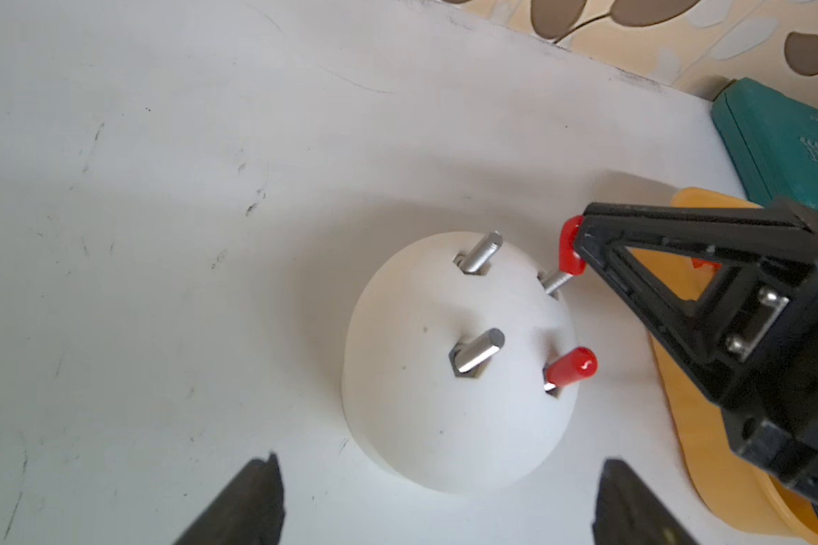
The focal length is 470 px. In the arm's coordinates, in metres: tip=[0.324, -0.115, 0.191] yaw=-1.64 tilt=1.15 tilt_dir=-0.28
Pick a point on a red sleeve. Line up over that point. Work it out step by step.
Red sleeve: at (567, 253)
Going straight down, the gripper lands at: (283, 542)
Offset right in the picture: about 0.082 m
Offset up in the picture: about 0.095 m
Picture right, in the arm's axes = (cos(yaw), sin(yaw)) = (cos(-1.64), sin(-1.64)) = (-0.069, -0.998)
Picture up, in the arm's axes = (-sin(yaw), cos(yaw)) = (0.998, -0.069)
Move = offset right * picture right + offset up * picture up = 0.082 * (-0.069, -0.998) + 0.095 * (0.998, -0.069) = (0.089, -0.088) m
Target = tip + move = (0.324, -0.115) + (0.089, -0.088) = (0.413, -0.203) m
Length of the move = sqrt(0.089^2 + (-0.088)^2) = 0.125 m
Lined up to begin with (within 0.02 m)? 0.125 >= 0.02, so no
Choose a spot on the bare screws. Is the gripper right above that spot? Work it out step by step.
Bare screws: at (476, 359)
Going straight down, the gripper lands at: (283, 542)
Offset right in the picture: about 0.043 m
Offset up in the picture: about 0.050 m
Picture right, in the arm's axes = (cos(yaw), sin(yaw)) = (cos(-1.64), sin(-1.64)) = (-0.069, -0.998)
Picture up, in the arm's axes = (-sin(yaw), cos(yaw)) = (0.998, -0.069)
Move = offset right * picture right + offset up * picture up = 0.043 * (-0.069, -0.998) + 0.050 * (0.998, -0.069) = (0.047, -0.046) m
Target = tip + move = (0.324, -0.115) + (0.047, -0.046) = (0.371, -0.161) m
Length of the move = sqrt(0.047^2 + (-0.046)^2) = 0.066 m
Lined up (within 0.02 m)? 0.066 >= 0.02, so no
